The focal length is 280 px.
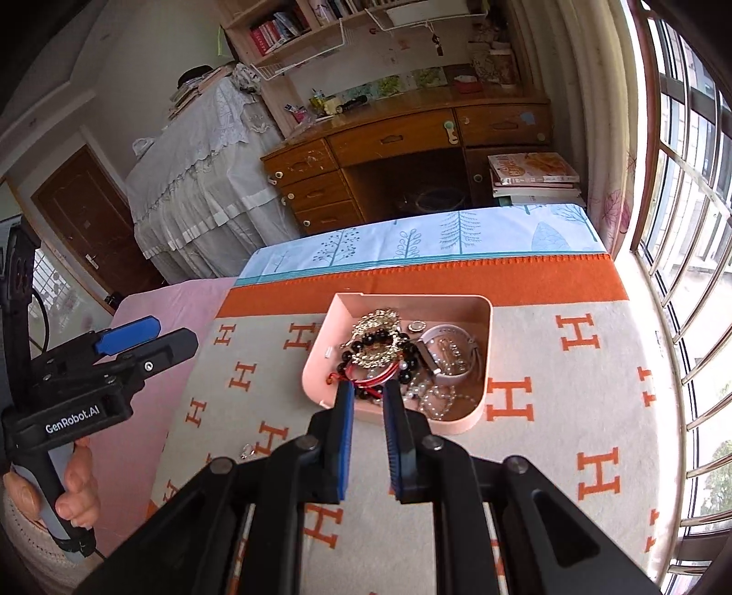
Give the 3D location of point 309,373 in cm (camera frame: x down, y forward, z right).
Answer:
(6.0, 28.0, -5.9)

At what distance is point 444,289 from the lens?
334mm

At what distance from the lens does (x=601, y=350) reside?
21.0cm

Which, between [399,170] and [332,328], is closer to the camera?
[332,328]

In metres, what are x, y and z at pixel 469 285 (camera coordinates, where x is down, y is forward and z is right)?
(-0.036, 0.325, 0.125)

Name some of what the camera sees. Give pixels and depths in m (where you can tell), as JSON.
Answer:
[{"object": "tray", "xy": [486, 347], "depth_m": 0.242}, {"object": "watch", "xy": [451, 347], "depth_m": 0.270}, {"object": "bracelet", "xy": [403, 361]}]

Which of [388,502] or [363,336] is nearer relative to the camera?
[388,502]

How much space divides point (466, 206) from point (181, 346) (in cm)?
123.9

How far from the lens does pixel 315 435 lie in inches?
3.30

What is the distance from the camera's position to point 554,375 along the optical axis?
8.77 inches

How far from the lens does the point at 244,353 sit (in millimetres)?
400

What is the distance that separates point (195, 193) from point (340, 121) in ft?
2.781

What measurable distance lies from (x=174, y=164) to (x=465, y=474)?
1848mm

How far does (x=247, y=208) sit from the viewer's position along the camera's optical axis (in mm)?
1172

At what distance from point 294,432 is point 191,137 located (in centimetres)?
156.7

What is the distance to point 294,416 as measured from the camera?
303 mm

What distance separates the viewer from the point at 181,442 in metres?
0.336

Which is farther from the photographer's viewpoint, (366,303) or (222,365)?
(222,365)
